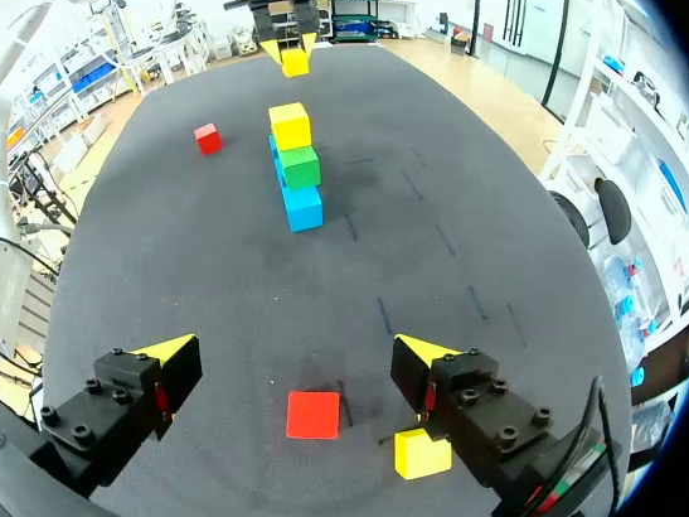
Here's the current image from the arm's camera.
Estimate how far from the lens the surface at (301, 430) is. In meters, please. Just the number. 0.132
How far is the loose yellow cube at (422, 453) from me, looking through this camera, in meters? Just the number. 0.145
Between the surface at (284, 356) and the surface at (213, 233), what's closest to the camera? surface at (284, 356)
Please compute the straight-line distance between the surface at (213, 233) and the loose yellow cube at (422, 453). In meters, please. Just the number. 0.263
In this photo, does the surface at (417, 441) lie less than 0.1 m from the point the shot was taken from? True or false? False
Checking: how far is the surface at (241, 175) from my camera right now, in meters? Just the number. 0.280
